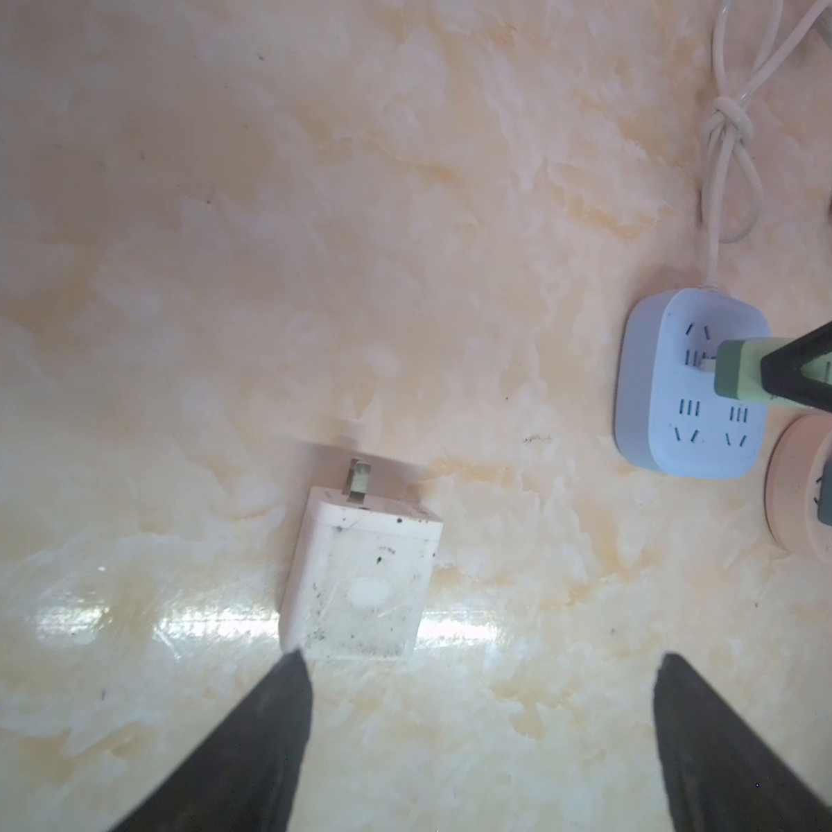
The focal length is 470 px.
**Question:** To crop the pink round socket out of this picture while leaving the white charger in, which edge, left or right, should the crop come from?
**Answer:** right

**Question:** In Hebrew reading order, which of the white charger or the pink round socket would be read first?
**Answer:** the pink round socket

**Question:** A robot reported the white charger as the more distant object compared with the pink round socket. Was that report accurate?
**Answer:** no

